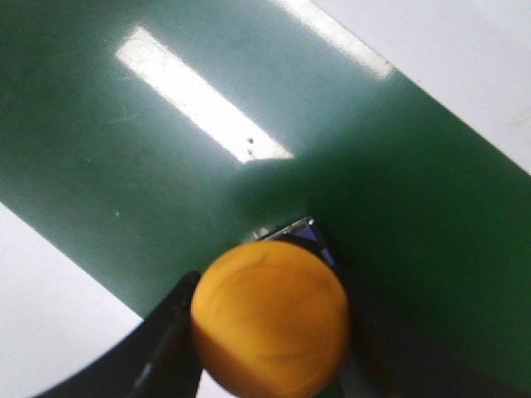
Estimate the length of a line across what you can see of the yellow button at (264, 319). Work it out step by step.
True size ≈ 3.4 cm
Endpoints: (192, 319), (348, 319)
Apparent size = 348 − 192 = 156 px
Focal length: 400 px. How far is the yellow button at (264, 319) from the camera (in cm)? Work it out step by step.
Distance = focal length × true size / apparent size = 400 × 3.4 / 156 = 8.7 cm
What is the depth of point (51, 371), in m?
0.255
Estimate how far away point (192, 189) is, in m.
0.172
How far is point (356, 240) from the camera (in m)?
0.167
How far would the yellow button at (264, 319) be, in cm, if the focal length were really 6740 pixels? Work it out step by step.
Distance = focal length × true size / apparent size = 6740 × 3.4 / 156 = 146.9 cm
